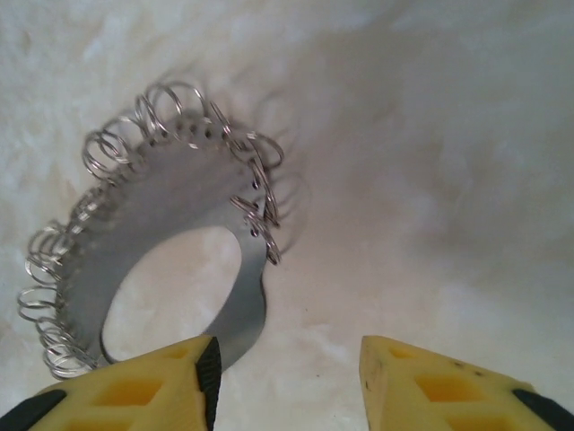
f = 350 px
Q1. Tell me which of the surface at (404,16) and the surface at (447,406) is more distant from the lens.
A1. the surface at (404,16)

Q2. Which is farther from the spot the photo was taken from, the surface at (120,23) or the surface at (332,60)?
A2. the surface at (120,23)

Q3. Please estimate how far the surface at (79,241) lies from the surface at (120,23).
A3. 125 millimeters

